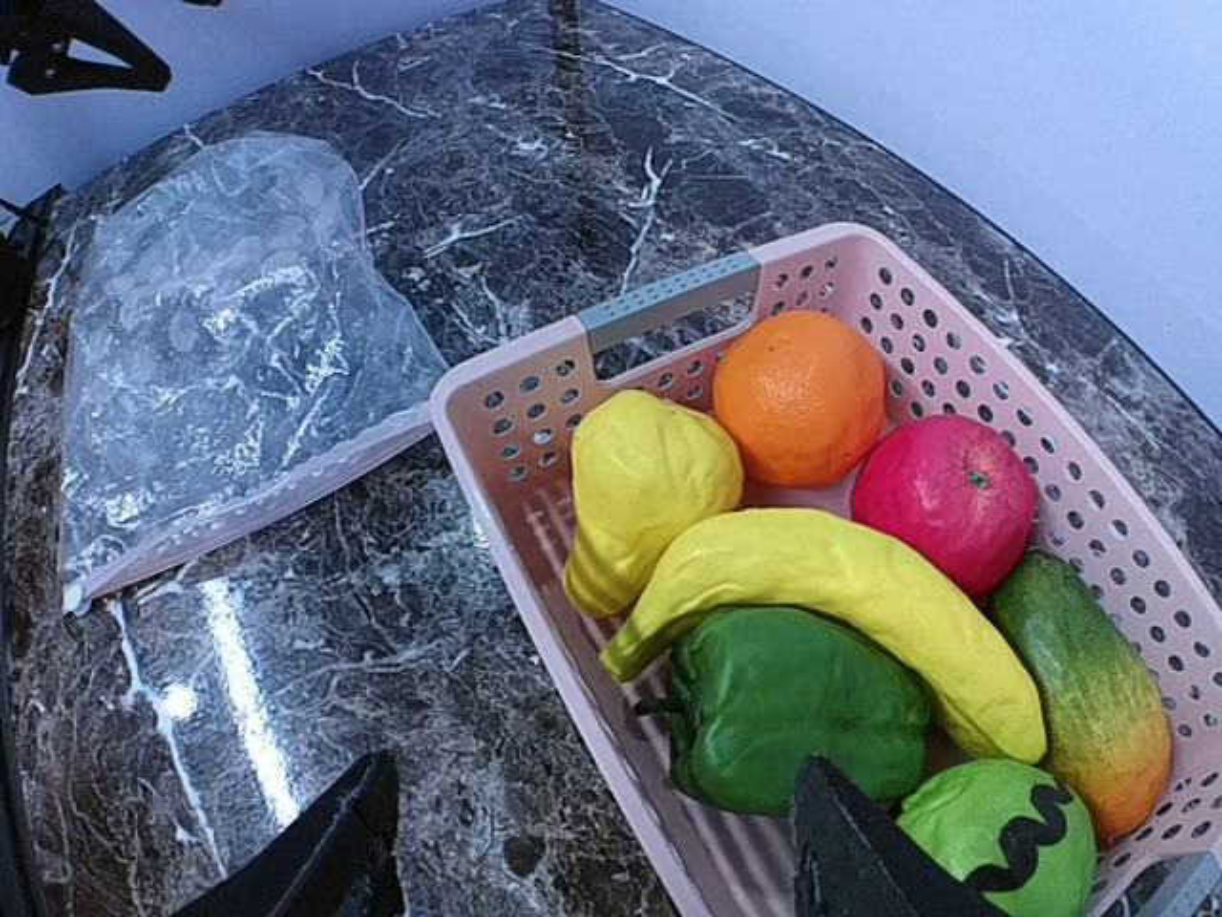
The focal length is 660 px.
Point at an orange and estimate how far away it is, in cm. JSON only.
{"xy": [799, 383], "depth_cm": 24.0}
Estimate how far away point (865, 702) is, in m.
0.18
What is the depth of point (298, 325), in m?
0.37
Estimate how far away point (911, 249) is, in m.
0.38
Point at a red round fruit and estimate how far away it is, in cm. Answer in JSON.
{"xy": [944, 486], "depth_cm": 21.1}
